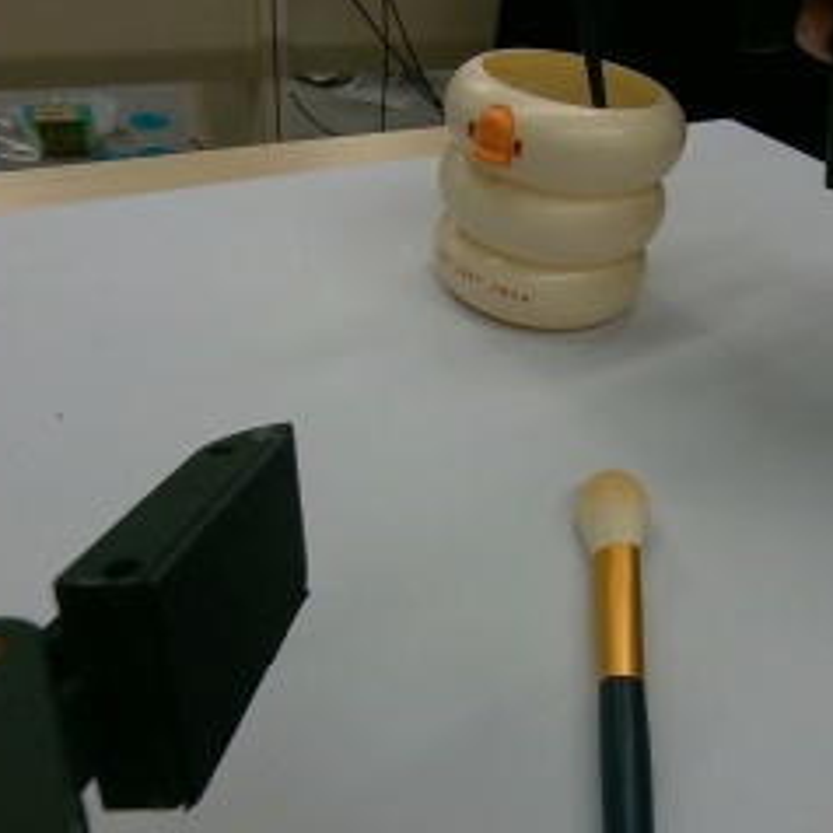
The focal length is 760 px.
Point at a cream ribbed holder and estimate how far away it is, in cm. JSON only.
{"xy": [554, 169], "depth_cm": 29.2}
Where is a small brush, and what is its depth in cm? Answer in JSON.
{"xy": [614, 498], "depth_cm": 24.9}
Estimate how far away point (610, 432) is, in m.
0.30
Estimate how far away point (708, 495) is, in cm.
28.0
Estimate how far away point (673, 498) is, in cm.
27.6
